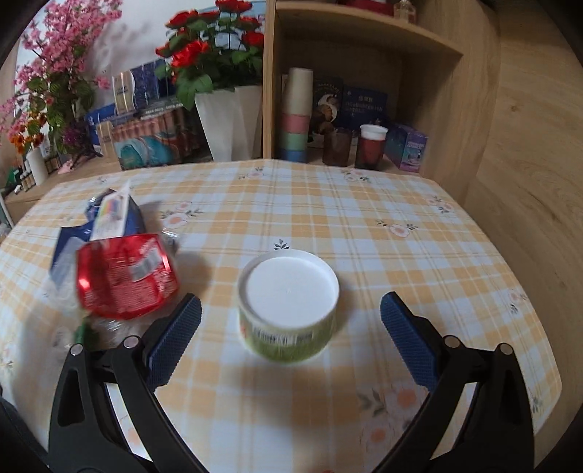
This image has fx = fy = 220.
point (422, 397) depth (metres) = 0.121
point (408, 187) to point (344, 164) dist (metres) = 0.173
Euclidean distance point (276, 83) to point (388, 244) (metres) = 0.365
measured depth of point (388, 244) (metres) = 0.270
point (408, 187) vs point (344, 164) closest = point (408, 187)
